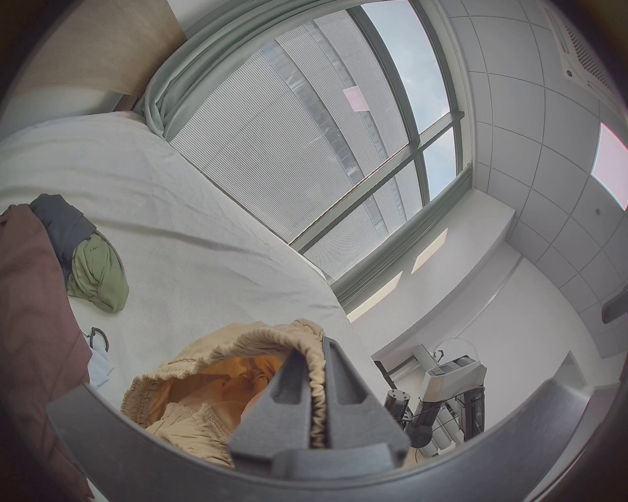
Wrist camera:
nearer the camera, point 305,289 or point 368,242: point 305,289
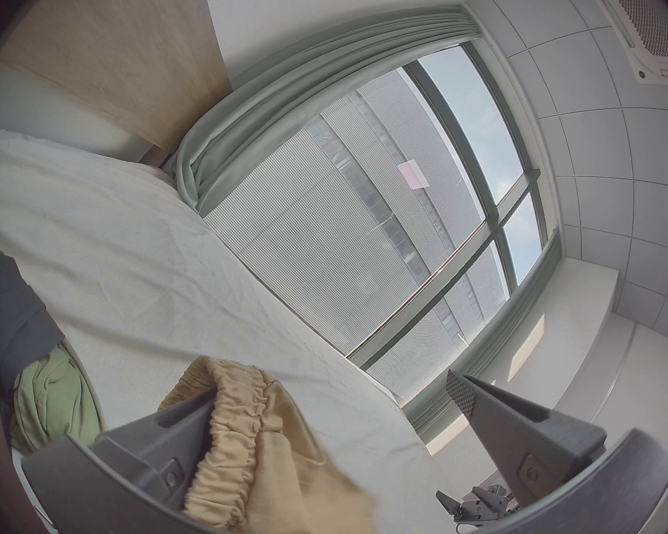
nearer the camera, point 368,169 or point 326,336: point 368,169
